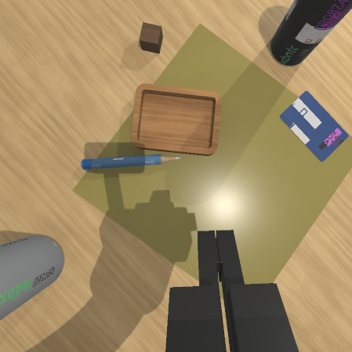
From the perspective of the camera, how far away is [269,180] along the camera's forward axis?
338mm

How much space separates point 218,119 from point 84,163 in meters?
0.18

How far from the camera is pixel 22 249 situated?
0.28 metres

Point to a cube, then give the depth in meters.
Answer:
[151,38], 0.330 meters

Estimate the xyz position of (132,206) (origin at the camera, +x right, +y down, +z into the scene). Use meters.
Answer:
(-0.055, 0.040, 0.344)

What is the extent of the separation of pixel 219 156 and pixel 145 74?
14.7cm

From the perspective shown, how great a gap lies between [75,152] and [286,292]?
13.07 inches

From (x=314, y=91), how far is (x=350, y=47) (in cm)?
8.2

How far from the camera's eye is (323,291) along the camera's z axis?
1.082ft

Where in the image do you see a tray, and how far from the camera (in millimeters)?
[176, 119], 344 millimeters

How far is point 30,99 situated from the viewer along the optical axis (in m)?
0.36

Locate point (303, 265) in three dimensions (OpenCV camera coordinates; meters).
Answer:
(0.170, 0.119, 0.332)

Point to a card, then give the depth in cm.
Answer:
(313, 125), 33.9 cm

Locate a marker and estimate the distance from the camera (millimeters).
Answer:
[126,161], 333 millimeters

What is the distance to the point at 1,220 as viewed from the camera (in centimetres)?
35.0

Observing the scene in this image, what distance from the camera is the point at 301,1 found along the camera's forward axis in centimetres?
24.9

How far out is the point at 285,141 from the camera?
1.115 ft

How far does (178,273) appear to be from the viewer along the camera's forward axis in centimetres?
33.8
